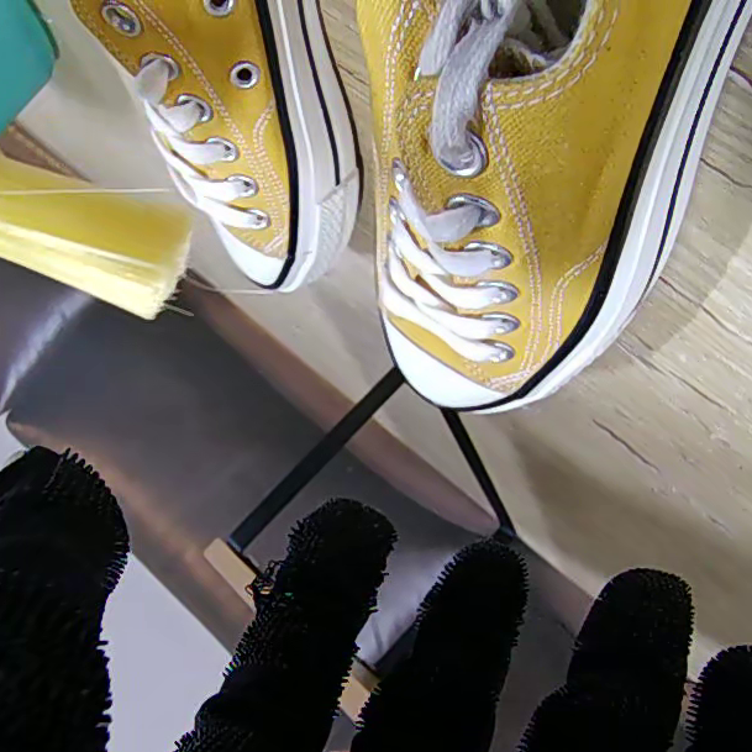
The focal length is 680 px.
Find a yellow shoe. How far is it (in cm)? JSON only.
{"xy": [224, 59], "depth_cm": 20.2}
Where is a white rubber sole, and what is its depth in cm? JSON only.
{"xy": [684, 127], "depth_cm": 13.6}
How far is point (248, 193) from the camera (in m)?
0.26
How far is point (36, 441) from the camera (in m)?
0.60
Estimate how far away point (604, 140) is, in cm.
12.1
